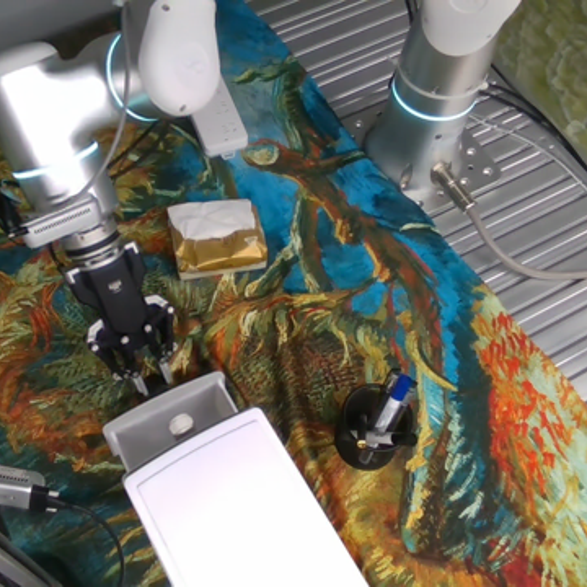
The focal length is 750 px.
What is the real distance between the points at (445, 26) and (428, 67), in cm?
7.6
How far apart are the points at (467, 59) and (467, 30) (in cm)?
5.3
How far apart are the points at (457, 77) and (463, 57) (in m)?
0.035
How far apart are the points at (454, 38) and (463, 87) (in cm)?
9.3
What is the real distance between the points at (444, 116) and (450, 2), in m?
0.202
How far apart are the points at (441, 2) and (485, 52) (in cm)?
11.0
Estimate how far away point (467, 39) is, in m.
0.946
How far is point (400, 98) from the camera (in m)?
1.089
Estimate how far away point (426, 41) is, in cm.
97.8
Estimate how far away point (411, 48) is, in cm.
101.4
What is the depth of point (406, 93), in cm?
106.9
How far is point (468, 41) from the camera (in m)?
0.948
